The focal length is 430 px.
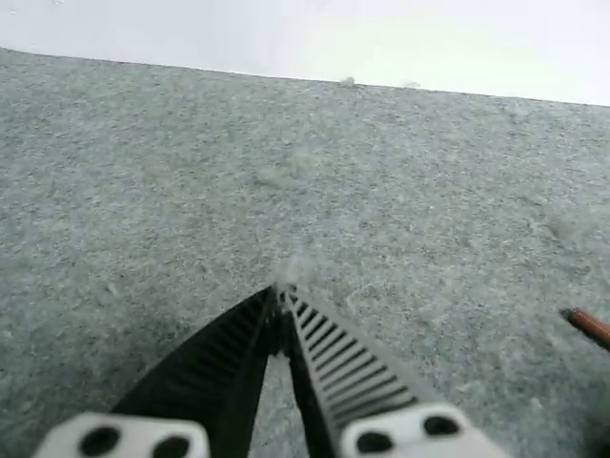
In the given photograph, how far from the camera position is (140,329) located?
0.759 feet

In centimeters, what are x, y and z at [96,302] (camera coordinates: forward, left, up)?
(24.4, 11.8, -4.2)

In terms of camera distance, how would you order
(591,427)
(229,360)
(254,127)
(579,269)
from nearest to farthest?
(229,360) → (591,427) → (579,269) → (254,127)

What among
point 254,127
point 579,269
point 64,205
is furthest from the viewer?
point 254,127

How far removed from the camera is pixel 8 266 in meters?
0.262

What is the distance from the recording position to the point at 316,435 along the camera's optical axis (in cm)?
8.7

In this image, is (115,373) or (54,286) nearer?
(115,373)

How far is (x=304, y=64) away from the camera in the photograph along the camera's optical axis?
43.7 cm

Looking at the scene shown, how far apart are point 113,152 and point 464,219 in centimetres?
27.5

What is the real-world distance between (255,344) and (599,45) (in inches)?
17.11

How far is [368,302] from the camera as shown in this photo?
24.4 cm

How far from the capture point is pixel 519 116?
0.396 meters

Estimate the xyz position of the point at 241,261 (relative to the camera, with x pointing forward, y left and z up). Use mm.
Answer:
(266, 40, -21)

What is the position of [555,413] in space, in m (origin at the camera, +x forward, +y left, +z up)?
(0.200, -0.116, -0.086)

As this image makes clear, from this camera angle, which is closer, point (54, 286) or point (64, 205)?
point (54, 286)

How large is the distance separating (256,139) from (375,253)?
0.154m

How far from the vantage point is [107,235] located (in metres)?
0.282

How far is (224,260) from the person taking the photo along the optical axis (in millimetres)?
266

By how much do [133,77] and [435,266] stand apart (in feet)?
1.166

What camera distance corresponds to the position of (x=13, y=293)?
248 mm

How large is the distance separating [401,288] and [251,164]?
0.515ft

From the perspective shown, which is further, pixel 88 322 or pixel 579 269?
pixel 579 269

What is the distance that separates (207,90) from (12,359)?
11.45 inches
